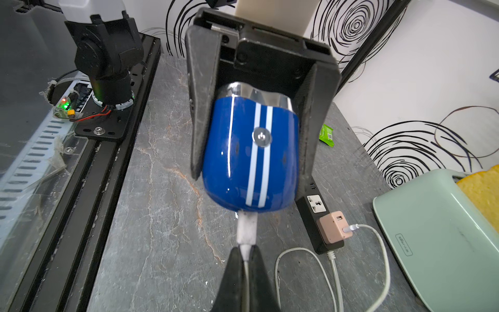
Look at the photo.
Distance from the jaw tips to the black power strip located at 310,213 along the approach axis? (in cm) Approx. 19.7 centimeters
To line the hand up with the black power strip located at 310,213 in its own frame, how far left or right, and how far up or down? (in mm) Right: 128 millimeters and down: 161 millimeters
